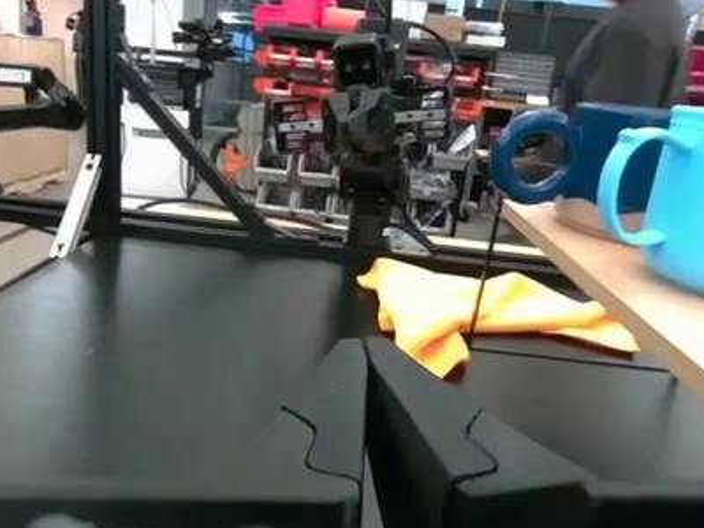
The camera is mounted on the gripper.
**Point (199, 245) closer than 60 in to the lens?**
yes

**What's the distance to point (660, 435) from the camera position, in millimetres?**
roughly 458 mm

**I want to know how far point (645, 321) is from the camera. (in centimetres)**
roughly 26.7 cm

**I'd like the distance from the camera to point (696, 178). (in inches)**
roughly 11.8 in

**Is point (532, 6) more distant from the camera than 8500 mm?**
no

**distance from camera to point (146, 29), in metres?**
roughly 3.228 m

